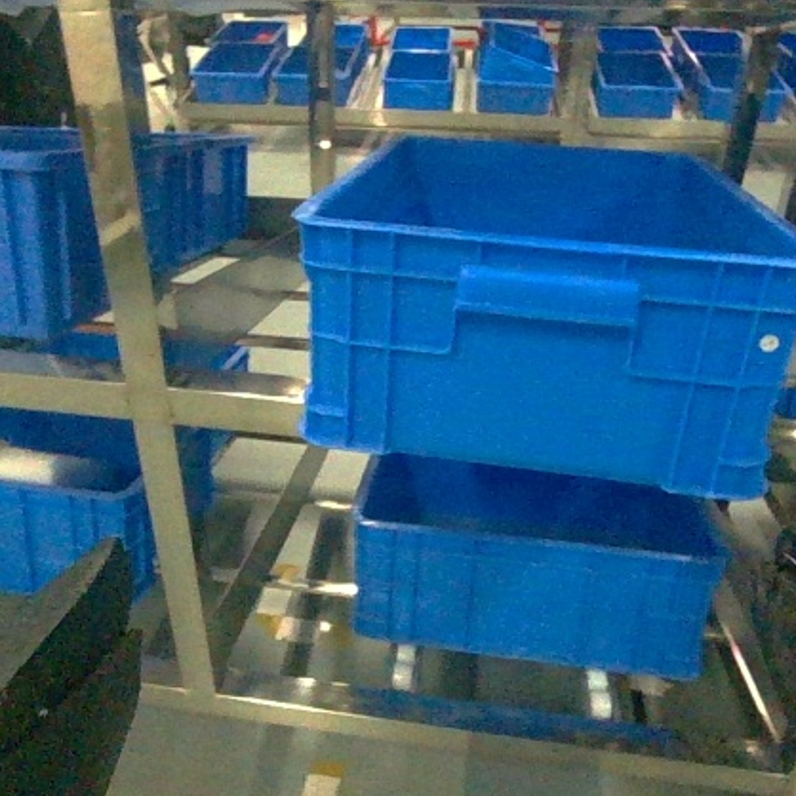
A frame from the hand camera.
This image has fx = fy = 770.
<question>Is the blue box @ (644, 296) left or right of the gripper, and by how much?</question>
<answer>145 mm right.</answer>
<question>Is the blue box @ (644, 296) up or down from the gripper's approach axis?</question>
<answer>Down.</answer>
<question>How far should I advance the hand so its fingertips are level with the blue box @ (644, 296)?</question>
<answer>336 mm.</answer>
